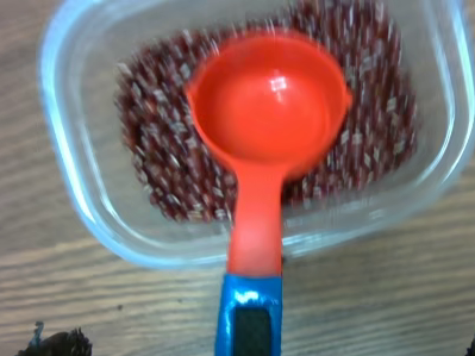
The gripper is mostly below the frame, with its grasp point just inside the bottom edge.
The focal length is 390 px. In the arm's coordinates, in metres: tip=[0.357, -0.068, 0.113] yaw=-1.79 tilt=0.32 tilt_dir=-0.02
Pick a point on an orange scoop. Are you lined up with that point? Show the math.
Orange scoop: pixel (268, 93)
Where the gripper would land: (288, 297)
Error right in the picture ≈ -0.012 m
Error up in the picture ≈ 0.078 m
Picture right, in the arm's axes = (cos(yaw), sin(yaw)) = (cos(-1.79), sin(-1.79)) = (-0.217, -0.976)
Picture up, in the arm's axes = (-sin(yaw), cos(yaw)) = (0.976, -0.217)
Move = error right × picture right + error up × picture up = -0.012 × (-0.217, -0.976) + 0.078 × (0.976, -0.217) = (0.079, -0.005) m
New position = tip + move = (0.357, -0.068) + (0.079, -0.005) = (0.436, -0.073) m
Distance to move = √(0.079² + (-0.005)²) = 0.079 m
Lined up (within 0.02 m)? 0.079 ≥ 0.02, so no
